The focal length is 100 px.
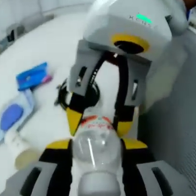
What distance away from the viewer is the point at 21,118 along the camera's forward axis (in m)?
0.23

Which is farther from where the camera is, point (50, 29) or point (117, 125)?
point (50, 29)

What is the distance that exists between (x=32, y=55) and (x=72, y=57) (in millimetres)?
279

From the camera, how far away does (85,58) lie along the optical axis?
0.369 ft

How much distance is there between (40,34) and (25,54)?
0.39 m

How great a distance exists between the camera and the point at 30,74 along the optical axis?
299 mm

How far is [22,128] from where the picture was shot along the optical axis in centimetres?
21.9

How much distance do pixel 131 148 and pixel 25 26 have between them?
161.5 cm

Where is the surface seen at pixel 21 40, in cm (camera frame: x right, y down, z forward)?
(-82.9, -62.2, 74.0)

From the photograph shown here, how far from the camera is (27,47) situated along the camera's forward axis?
550 millimetres

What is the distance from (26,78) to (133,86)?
1.133 ft

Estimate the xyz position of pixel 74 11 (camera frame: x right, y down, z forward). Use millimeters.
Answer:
(-506, -1903, 1629)

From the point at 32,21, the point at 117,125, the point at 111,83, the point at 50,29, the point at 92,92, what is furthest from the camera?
the point at 32,21

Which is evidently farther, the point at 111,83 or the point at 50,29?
the point at 50,29

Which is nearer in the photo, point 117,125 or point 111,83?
point 117,125

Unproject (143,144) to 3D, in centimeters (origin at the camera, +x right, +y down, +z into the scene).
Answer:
(4.6, 4.7, 8.9)

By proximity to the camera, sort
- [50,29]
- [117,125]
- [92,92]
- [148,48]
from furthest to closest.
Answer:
[50,29]
[92,92]
[117,125]
[148,48]

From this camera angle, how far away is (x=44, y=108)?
0.841 ft

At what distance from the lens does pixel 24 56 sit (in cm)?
46.6

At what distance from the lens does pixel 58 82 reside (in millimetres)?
311

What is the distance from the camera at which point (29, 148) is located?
0.473ft

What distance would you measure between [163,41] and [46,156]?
12.2 cm

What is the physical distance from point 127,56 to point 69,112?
10.0 centimetres
